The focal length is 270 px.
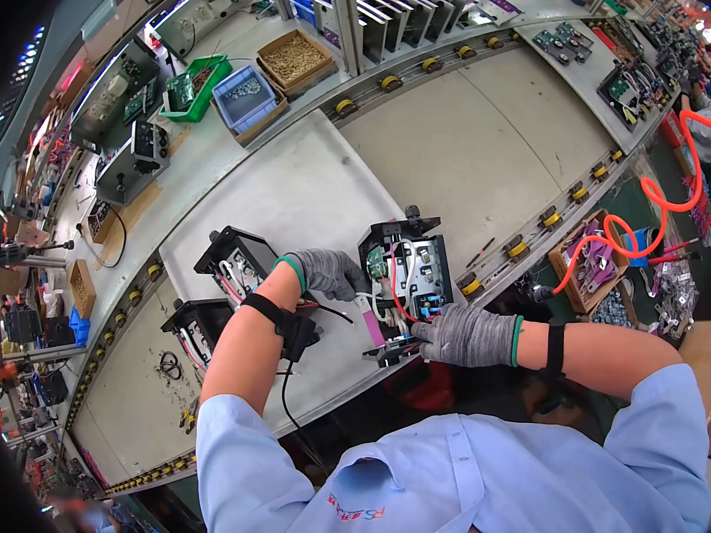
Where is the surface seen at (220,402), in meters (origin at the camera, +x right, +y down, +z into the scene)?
(-0.147, 0.143, 0.240)

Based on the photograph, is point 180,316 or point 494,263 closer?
point 180,316

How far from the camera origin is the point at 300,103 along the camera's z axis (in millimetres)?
612

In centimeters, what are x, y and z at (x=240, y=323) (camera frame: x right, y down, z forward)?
(-14.0, 6.7, 30.3)

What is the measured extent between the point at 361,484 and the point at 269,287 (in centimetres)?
28.6

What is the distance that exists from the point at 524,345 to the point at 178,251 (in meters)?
0.803

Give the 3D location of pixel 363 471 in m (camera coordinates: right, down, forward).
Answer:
(0.002, 0.271, 0.288)

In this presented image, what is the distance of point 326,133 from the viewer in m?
0.599

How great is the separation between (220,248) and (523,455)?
1.862 ft

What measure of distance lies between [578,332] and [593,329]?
20 millimetres

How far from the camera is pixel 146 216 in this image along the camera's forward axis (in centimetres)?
64.6

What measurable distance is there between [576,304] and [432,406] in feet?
1.792

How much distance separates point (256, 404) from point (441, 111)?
79.7 centimetres

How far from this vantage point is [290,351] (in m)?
0.375

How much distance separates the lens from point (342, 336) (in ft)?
1.878

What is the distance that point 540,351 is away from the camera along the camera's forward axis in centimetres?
26.4

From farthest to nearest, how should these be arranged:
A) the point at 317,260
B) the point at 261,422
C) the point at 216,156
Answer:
the point at 216,156 → the point at 317,260 → the point at 261,422

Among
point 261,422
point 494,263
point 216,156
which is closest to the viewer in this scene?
point 261,422

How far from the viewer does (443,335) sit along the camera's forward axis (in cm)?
34.3

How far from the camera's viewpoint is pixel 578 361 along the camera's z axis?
0.716 feet

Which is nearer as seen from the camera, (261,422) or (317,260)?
(261,422)

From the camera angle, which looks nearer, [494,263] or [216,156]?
[494,263]

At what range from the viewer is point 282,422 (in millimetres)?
581
